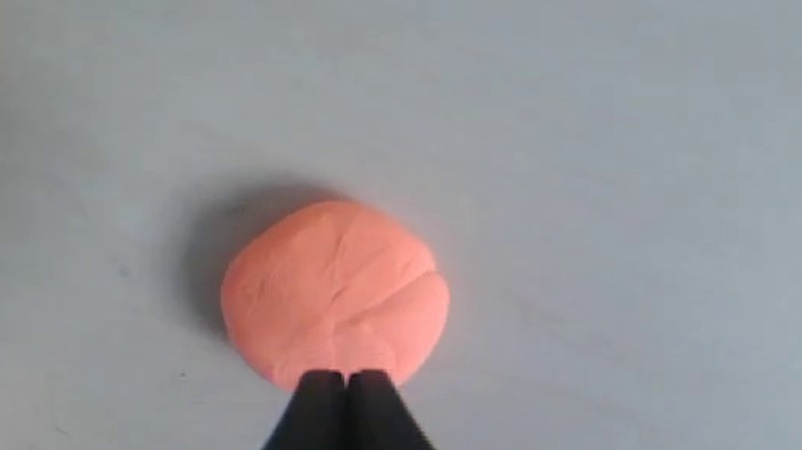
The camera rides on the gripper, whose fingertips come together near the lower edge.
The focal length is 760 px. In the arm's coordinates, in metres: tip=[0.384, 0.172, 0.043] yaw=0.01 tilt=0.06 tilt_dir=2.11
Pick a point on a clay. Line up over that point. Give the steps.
Clay: at (338, 290)
Going straight down, the gripper lands at: (350, 295)
Error right in the picture ≈ -0.003 m
Error up in the picture ≈ 0.001 m
Picture right, in the arm's axes = (cos(yaw), sin(yaw)) = (cos(0.01), sin(0.01)) = (1.000, 0.010)
Picture up, in the arm's axes = (-sin(yaw), cos(yaw)) = (-0.010, 1.000)
Move = error right × picture right + error up × picture up = -0.003 × (1.000, 0.010) + 0.001 × (-0.010, 1.000) = (-0.003, 0.001) m
New position = tip + move = (0.384, 0.172) + (-0.003, 0.001) = (0.381, 0.173) m
Length of the move = √((-0.003)² + 0.001²) = 0.003 m
Lined up to begin with (within 0.02 m)? 0.003 < 0.02, so yes
